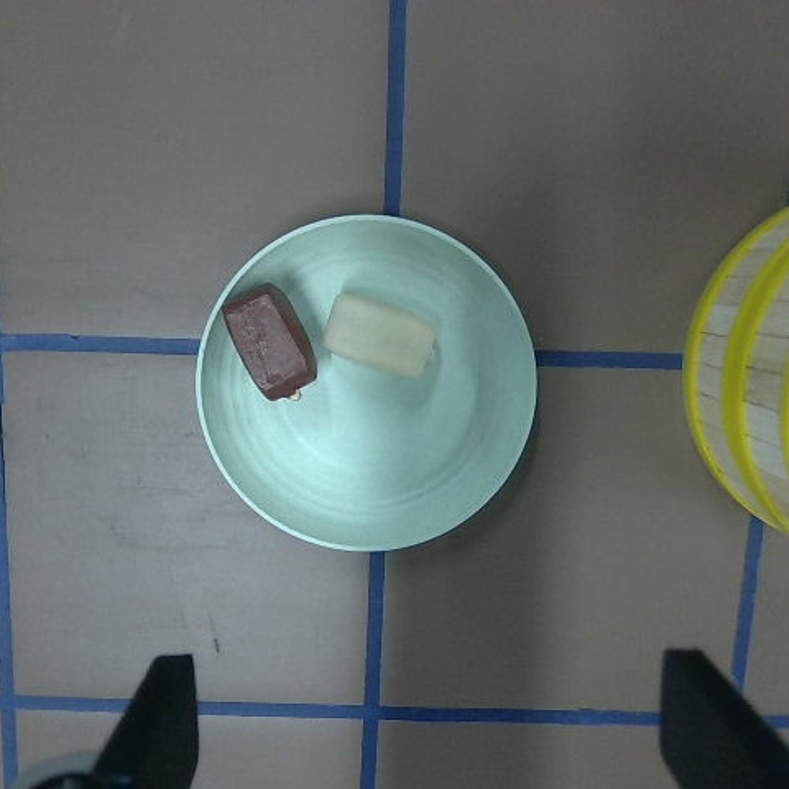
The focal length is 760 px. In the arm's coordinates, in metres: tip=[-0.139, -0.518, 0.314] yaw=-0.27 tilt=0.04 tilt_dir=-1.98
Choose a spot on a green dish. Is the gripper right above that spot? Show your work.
Green dish: at (380, 461)
Going straight down, the gripper lands at: (387, 417)
Gap right in the image ≈ -0.004 m
Gap up in the image ≈ -0.028 m
Image right, in the arm's axes = (cos(yaw), sin(yaw)) = (cos(-0.27), sin(-0.27)) = (0.964, -0.267)
Image up, in the arm's axes = (-sin(yaw), cos(yaw)) = (0.267, 0.964)
Move = gap right × image right + gap up × image up = -0.004 × (0.964, -0.267) + (-0.028) × (0.267, 0.964) = (-0.011, -0.026) m
New position = tip + move = (-0.139, -0.518) + (-0.011, -0.026) = (-0.150, -0.544) m
Length of the move = √((-0.011)² + (-0.026)²) = 0.028 m
Lined up (within 0.02 m)? 0.028 ≥ 0.02, so no
